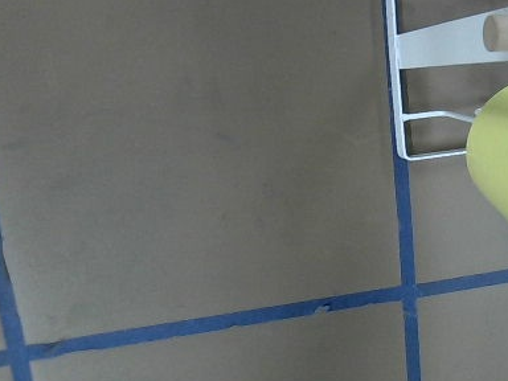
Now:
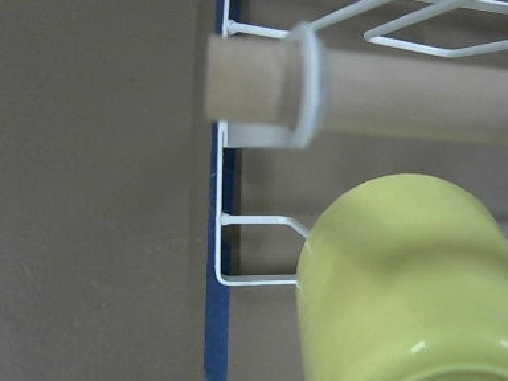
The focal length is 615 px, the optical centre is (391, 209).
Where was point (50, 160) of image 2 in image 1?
[292, 92]
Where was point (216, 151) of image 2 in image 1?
[389, 72]
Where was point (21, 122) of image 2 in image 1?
[272, 69]
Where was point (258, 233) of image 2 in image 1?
[423, 125]
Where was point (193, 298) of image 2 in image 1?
[386, 172]
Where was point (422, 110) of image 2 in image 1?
out of view
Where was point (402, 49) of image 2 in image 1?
out of view
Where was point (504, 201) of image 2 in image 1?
out of view
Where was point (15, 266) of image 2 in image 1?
[280, 163]
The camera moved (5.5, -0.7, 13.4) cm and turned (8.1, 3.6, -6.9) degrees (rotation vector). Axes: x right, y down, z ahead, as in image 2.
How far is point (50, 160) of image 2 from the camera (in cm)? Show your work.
Same point in image 1: (292, 92)
Lens distortion: small
With the camera's turn undone = (292, 92) rotated by (-8.1, -3.6, 6.9) degrees = (264, 166)
Parallax in x = 264 − 50 = 214 px
Pixels from centre = 264 − 391 = -127 px
Depth = (focal length × move right − pixels from centre × move ahead) ÷ parallax = (615 × 5.5 − (-127) × 13.4) ÷ 214 = (3382.5 − (-1701.8)) ÷ 214 = 5084.3 ÷ 214 = 23.8 cm
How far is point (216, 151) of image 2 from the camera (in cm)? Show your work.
Same point in image 1: (389, 72)
Lens distortion: small
With the camera's turn undone = (389, 72) rotated by (-8.1, -3.6, 6.9) degrees = (362, 159)
Parallax in x = 362 − 216 = 146 px
Pixels from centre = 362 − 391 = -29 px
Depth = (focal length × move right − pixels from centre × move ahead) ÷ parallax = (615 × 5.5 − (-29) × 13.4) ÷ 146 = (3382.5 − (-388.6)) ÷ 146 = 3771.1 ÷ 146 = 25.8 cm
